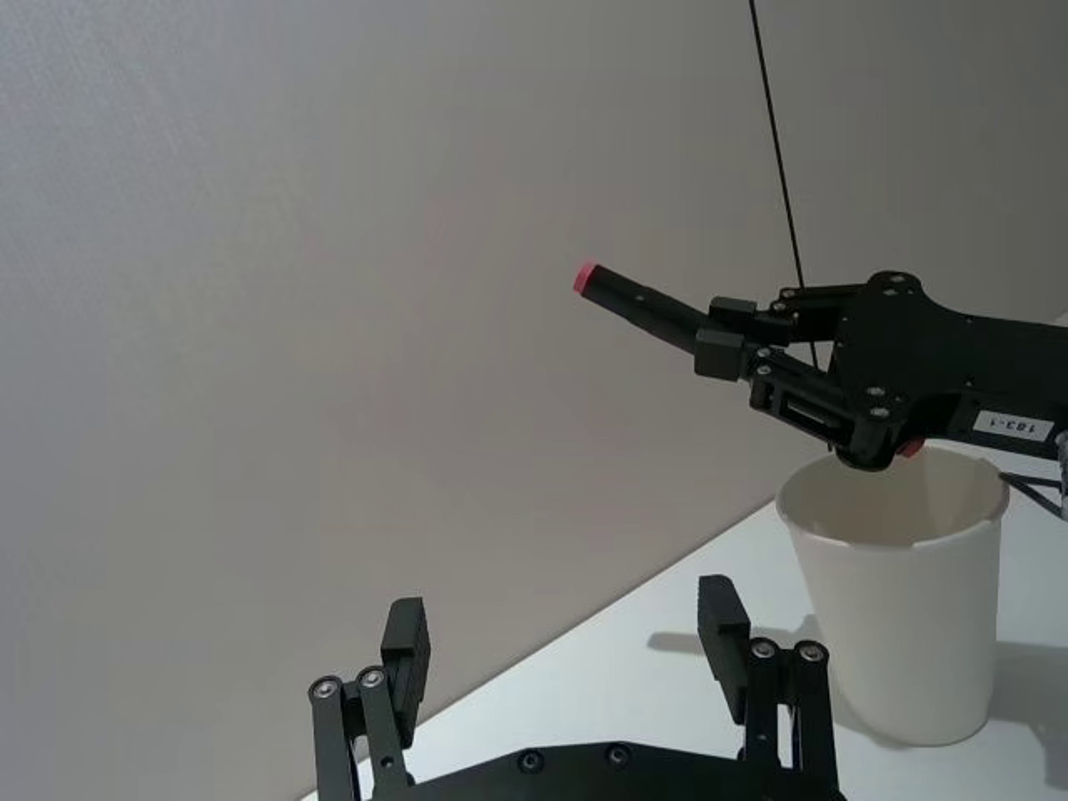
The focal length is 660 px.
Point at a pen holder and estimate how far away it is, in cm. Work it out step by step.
Pixel: (900, 618)
Edges: (807, 587), (996, 604)
Span in the image = sqrt((996 - 807)^2 + (604 - 587)^2) = 190 px
True span: about 7.2 cm
Depth = focal length * true span / span in the image = 660 * 7.2 / 190 = 25.0 cm
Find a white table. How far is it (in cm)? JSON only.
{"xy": [619, 666], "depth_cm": 38.3}
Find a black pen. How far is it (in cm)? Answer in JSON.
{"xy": [644, 304], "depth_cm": 25.0}
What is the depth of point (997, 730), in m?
0.281
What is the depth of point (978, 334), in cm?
21.6
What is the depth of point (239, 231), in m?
0.311
